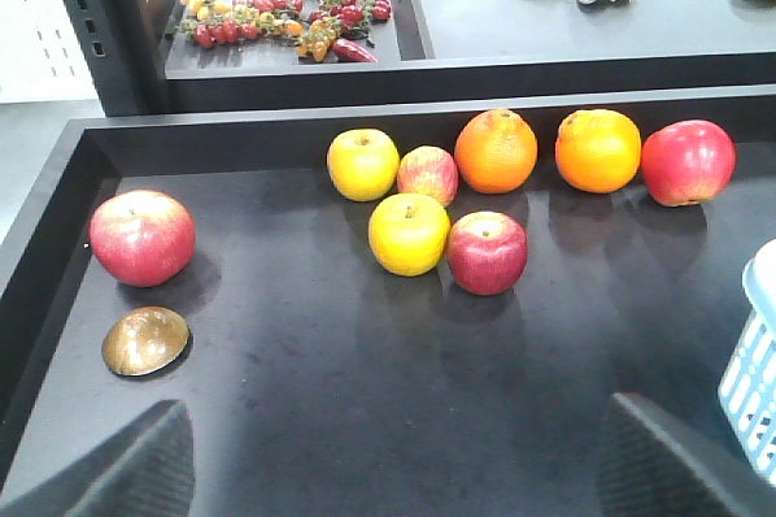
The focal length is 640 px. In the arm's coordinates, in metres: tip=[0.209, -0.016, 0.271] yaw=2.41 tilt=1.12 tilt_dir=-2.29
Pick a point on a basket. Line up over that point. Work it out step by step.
Basket: at (774, 391)
Where the gripper would land: below the picture
Offset right in the picture ≈ 0.258 m
Offset up in the picture ≈ 0.182 m
Picture right, in the arm's axes = (cos(yaw), sin(yaw)) = (cos(2.41), sin(2.41)) = (-0.744, 0.668)
Picture up, in the arm's axes = (-sin(yaw), cos(yaw)) = (-0.668, -0.744)
Move = offset right × picture right + offset up × picture up = 0.258 × (-0.744, 0.668) + 0.182 × (-0.668, -0.744) = (-0.314, 0.037) m
Goal = tip + move = (0.209, -0.016) + (-0.314, 0.037) = (-0.105, 0.021) m
Length of the move = √((-0.314)² + 0.037²) = 0.316 m
Lined up already (within 0.02 m)? 0.316 ≥ 0.02, so no
